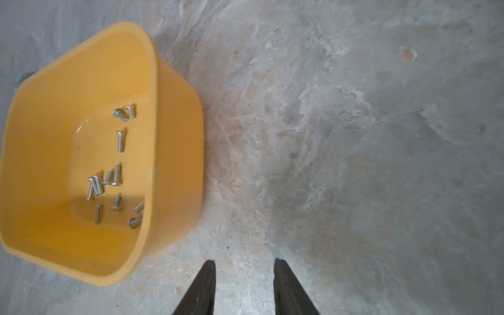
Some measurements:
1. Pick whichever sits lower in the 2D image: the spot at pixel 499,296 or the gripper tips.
the spot at pixel 499,296
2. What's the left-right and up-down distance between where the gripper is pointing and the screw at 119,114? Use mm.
left: 149 mm, up: 46 mm
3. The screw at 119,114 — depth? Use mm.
roughly 210 mm
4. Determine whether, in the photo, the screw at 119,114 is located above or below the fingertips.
above
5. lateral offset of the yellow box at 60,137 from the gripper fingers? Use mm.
left: 249 mm
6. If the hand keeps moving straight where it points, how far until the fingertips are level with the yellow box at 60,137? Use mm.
roughly 165 mm
